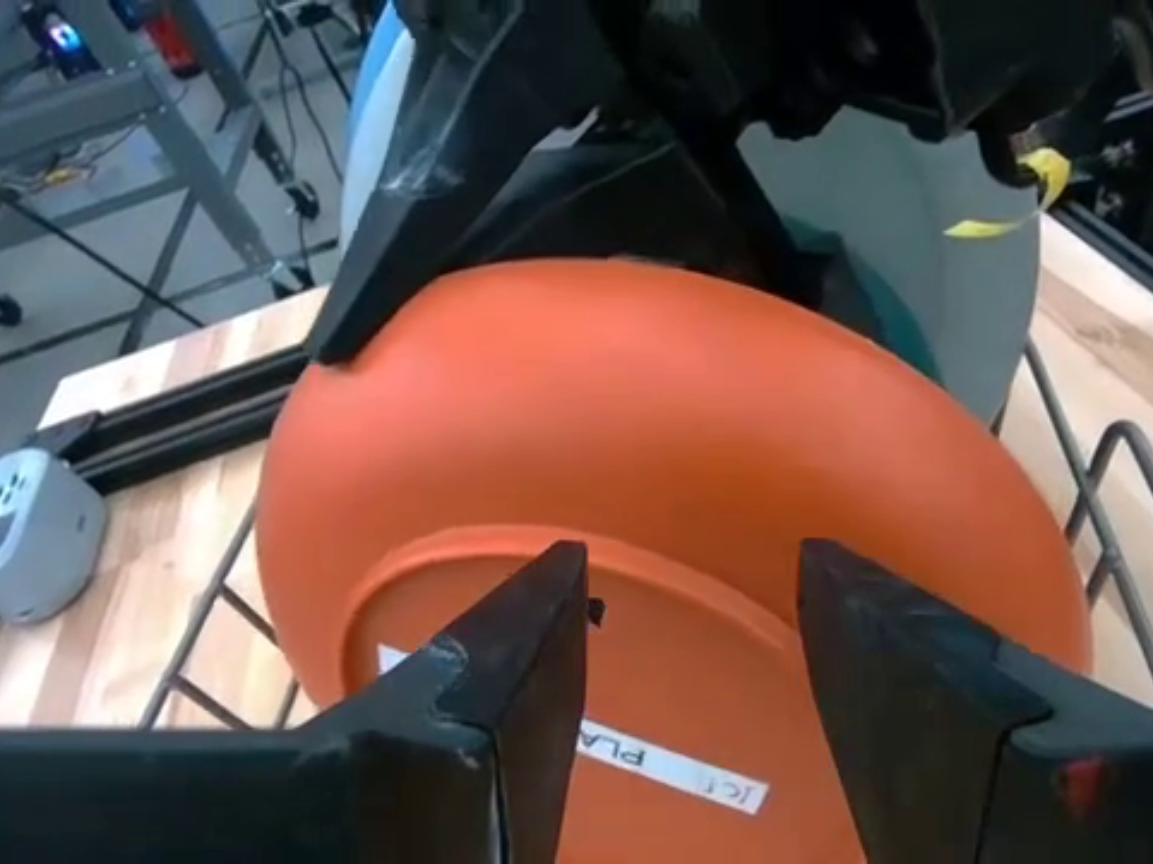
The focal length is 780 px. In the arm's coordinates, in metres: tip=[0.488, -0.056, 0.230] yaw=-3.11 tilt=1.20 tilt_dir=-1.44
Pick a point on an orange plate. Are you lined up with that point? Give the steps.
Orange plate: pixel (652, 483)
Going straight down, the gripper lands at: (750, 707)
Gap right in the picture ≈ -0.007 m
Gap up in the picture ≈ 0.020 m
Picture right, in the arm's axes = (cos(yaw), sin(yaw)) = (cos(-3.11), sin(-3.11)) = (-1.000, -0.032)
Picture up, in the arm's axes = (-sin(yaw), cos(yaw)) = (0.032, -1.000)
Move = gap right × picture right + gap up × picture up = -0.007 × (-1.000, -0.032) + 0.020 × (0.032, -1.000) = (0.008, -0.020) m
New position = tip + move = (0.488, -0.056) + (0.008, -0.020) = (0.496, -0.076) m
Length of the move = √(0.008² + (-0.020)²) = 0.022 m
Lined up (within 0.02 m)? 0.022 ≥ 0.02, so no
